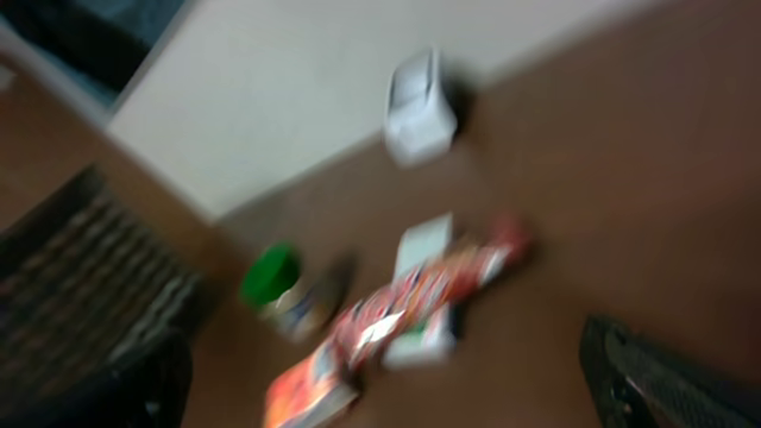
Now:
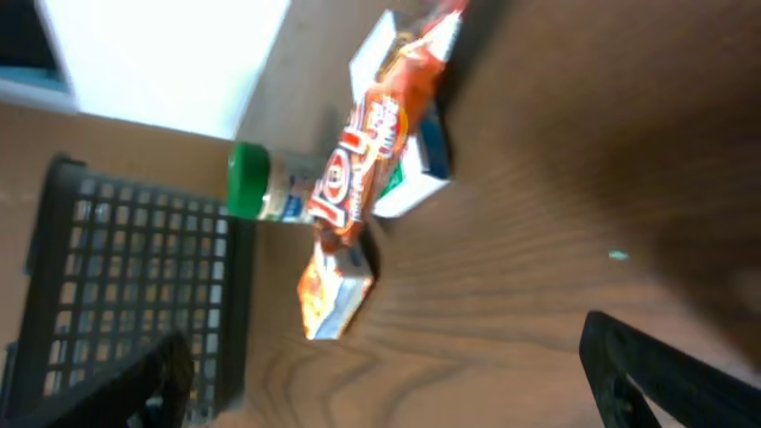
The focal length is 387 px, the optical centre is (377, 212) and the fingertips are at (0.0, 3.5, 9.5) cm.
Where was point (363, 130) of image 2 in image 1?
[408, 293]
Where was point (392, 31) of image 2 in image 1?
[445, 233]
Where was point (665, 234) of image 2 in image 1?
out of view
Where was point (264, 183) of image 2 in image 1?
[289, 284]
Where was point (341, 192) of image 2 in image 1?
[367, 332]
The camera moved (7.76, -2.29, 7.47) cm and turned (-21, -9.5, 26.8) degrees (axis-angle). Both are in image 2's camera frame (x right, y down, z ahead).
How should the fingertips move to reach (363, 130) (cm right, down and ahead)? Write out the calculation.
In image 1: (408, 293)
Lens distortion: small
Without the rotation = (408, 293) rotated by (21, 9.5, -26.8) degrees = (473, 116)
Shift in x = 473 - 363 = 110 px
Pixels from centre = 473 - 377 = 96 px
Depth = (focal length * move right - pixels from centre * move ahead) / shift = (387 * 7.76 - 96 * 7.47) / 110 = (3003.12 - 717.12) / 110 = 2286 / 110 = 20.8 cm
Right of the camera = (x - centre x) * depth / focal length = (363 - 377) * 20.8 / 387 = -0.8 cm
Down from the camera = (y - centre y) * depth / focal length = (130 - 212) * 20.8 / 387 = -4.4 cm
From the fingertips = (right, down, depth) - fingertips = (-0.8, -4.4, 20.8) - (0.0, 3.5, 9.5) = (-0.8, -7.9, 11.3) cm
Between the fingers? no
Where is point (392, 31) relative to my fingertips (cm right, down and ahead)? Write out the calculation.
In image 1: (445, 233)
Lens distortion: small
Without the rotation = (445, 233) rotated by (21, 9.5, -26.8) degrees = (486, 36)
Shift in x = 486 - 392 = 94 px
Pixels from centre = 486 - 377 = 109 px
Depth = (focal length * move right - pixels from centre * move ahead) / shift = (387 * 7.76 - 109 * 7.47) / 94 = (3003.12 - 814.23) / 94 = 2188.89 / 94 = 23.3 cm
Right of the camera = (x - centre x) * depth / focal length = (392 - 377) * 23.3 / 387 = 0.9 cm
Down from the camera = (y - centre y) * depth / focal length = (31 - 212) * 23.3 / 387 = -10.9 cm
From the fingertips = (right, down, depth) - fingertips = (0.9, -10.9, 23.3) - (0.0, 3.5, 9.5) = (0.9, -14.4, 13.8) cm
Between the fingers? no
